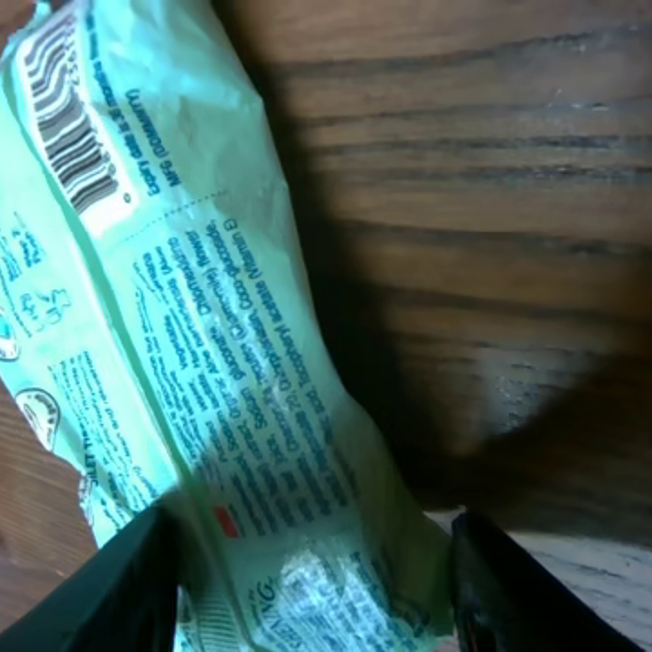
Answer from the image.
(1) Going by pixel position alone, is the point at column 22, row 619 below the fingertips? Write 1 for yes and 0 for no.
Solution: 1
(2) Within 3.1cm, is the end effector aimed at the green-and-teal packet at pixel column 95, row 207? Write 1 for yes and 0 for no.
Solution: 0
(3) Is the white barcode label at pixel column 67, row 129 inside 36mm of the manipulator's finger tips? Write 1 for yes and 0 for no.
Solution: 0
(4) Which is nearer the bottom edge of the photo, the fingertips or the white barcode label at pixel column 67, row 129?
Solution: the fingertips
